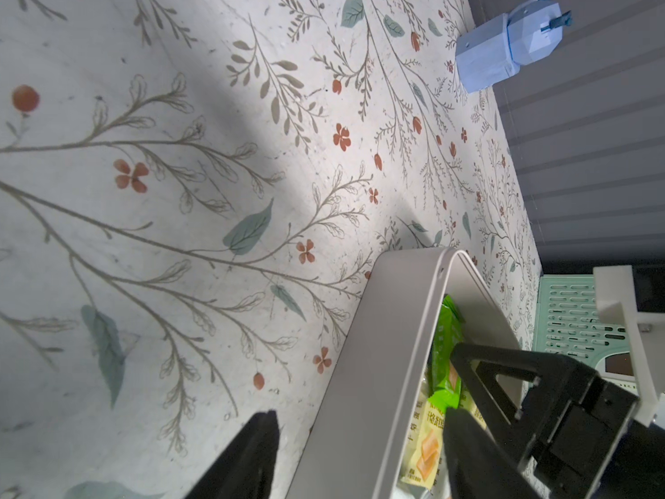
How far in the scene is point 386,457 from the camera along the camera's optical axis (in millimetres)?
142

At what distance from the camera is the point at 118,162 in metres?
0.12

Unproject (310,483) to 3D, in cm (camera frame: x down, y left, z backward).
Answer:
(11.5, 1.1, -15.6)

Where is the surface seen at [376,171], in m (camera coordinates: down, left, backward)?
(-0.055, -0.034, -0.226)

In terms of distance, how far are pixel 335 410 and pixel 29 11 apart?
0.20 meters

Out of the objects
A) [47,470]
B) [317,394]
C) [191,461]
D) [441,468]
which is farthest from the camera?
[441,468]

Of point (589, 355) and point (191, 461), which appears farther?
point (589, 355)

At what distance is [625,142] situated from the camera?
0.41 m

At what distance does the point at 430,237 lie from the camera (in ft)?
0.91

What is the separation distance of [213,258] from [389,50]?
21.6cm

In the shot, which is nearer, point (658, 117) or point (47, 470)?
point (47, 470)

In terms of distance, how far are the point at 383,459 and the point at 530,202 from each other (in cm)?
55.9

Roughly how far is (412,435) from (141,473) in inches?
6.77

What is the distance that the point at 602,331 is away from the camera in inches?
17.94

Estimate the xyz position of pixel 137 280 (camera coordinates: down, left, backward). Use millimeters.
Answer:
(11, 74, -121)

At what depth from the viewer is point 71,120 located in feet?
0.37

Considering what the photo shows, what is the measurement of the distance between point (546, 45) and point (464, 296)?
256mm

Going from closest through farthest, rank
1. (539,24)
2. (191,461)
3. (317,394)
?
(191,461) < (317,394) < (539,24)

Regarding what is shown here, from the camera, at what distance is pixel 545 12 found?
0.910ft

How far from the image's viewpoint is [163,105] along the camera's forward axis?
0.13 m

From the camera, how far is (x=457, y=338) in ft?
0.83

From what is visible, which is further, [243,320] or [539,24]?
[539,24]

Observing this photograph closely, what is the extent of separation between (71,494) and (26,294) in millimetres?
63
